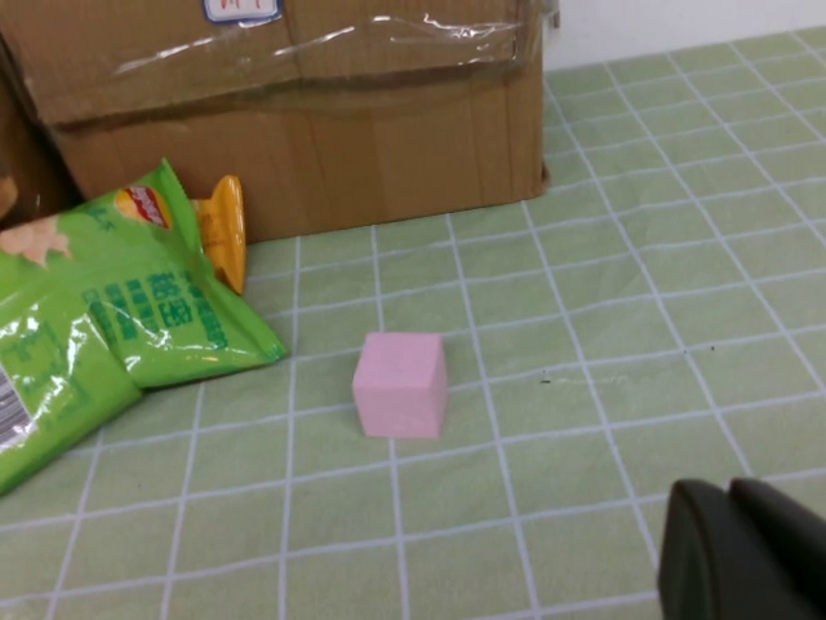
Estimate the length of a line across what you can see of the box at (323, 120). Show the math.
Physical span ≈ 28.3 cm
Edge pixels: (43, 120), (541, 120)
Apparent span = 541 - 43 = 498 px
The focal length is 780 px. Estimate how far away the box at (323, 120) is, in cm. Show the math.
Distance from the camera = focal length · physical span / apparent span = 780 · 28.3 / 498 = 44.3 cm
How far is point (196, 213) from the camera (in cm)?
46.4
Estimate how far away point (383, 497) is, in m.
0.35
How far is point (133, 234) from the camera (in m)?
0.42
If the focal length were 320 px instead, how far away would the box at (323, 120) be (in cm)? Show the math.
Distance from the camera = focal length · physical span / apparent span = 320 · 28.3 / 498 = 18.2 cm
